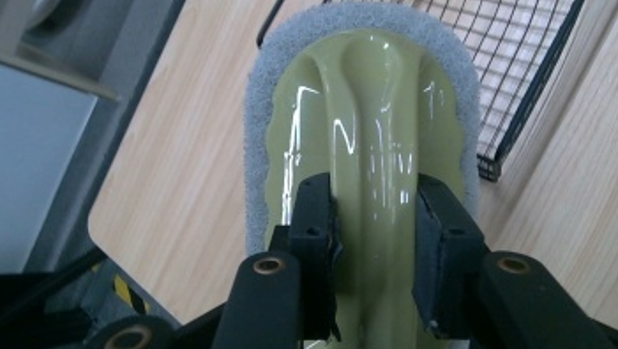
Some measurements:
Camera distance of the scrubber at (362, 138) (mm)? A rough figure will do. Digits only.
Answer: 91
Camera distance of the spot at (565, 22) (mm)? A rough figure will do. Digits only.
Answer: 184
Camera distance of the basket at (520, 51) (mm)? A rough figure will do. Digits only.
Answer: 269
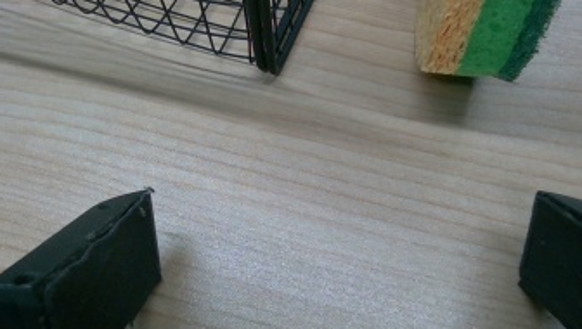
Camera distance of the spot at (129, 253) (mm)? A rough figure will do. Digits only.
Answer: 71
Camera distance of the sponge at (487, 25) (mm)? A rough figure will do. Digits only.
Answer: 90
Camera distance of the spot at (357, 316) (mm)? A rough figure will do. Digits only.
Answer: 88
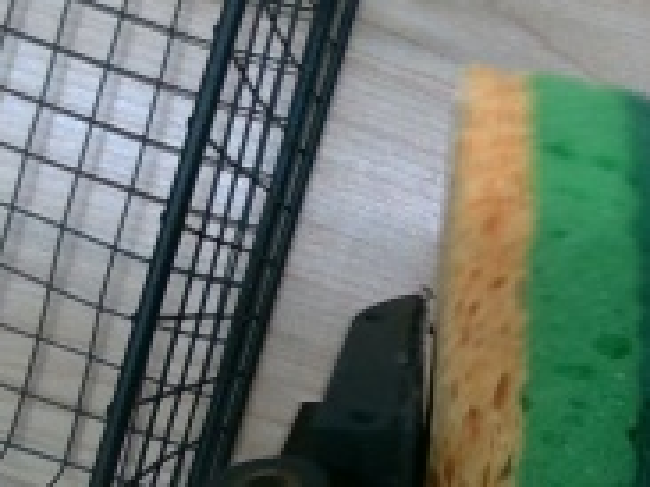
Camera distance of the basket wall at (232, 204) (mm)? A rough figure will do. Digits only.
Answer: 182
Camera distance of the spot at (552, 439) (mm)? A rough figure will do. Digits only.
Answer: 70
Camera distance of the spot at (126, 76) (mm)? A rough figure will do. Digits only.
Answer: 189
